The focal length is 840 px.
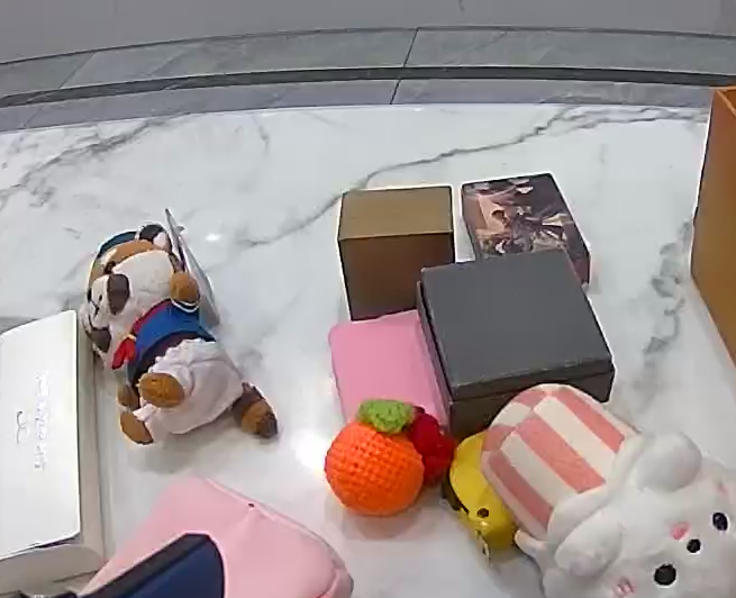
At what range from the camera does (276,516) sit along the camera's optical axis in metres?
0.320

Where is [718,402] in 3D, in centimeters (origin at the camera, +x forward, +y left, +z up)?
(38.2, -16.9, -5.0)

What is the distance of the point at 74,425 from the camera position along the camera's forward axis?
1.266ft

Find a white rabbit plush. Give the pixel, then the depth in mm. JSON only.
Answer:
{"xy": [642, 521], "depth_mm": 264}

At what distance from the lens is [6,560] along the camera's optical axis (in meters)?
0.333

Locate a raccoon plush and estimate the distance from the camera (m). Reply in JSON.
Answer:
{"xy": [164, 346], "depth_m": 0.397}

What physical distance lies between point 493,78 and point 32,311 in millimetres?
1210

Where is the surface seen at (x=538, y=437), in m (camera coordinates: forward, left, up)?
(0.289, -0.059, -0.049)

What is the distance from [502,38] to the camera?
1.684m

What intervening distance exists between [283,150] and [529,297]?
0.962ft

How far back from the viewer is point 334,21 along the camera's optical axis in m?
1.774

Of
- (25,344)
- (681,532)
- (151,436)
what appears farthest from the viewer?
(25,344)

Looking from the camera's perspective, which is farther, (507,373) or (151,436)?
(151,436)

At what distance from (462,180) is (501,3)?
127.2cm

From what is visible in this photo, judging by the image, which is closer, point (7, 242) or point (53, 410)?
point (53, 410)

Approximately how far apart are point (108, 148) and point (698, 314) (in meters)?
0.467

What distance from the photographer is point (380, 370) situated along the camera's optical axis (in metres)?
0.397

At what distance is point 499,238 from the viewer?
46.1 centimetres

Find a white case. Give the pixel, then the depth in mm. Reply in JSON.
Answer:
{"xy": [46, 447], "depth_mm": 378}

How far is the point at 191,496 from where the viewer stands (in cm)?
32.9
